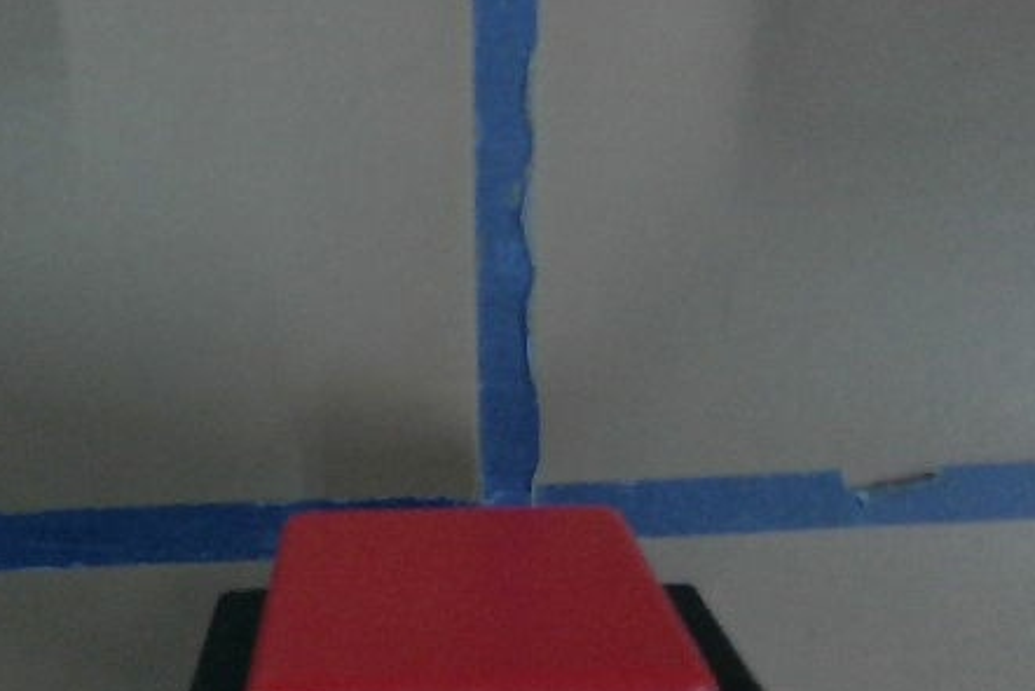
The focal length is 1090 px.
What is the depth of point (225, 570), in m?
0.176
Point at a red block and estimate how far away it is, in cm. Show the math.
Location: (460, 661)
Opposite edges: (254, 661), (703, 661)
Size in the image = 703 - 254 = 449 px
True size ≈ 4.8 cm
Depth = focal length × true size / size in the image = 1090 × 4.8 / 449 = 11.7 cm
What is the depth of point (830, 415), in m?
0.175
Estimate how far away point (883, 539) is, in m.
0.178
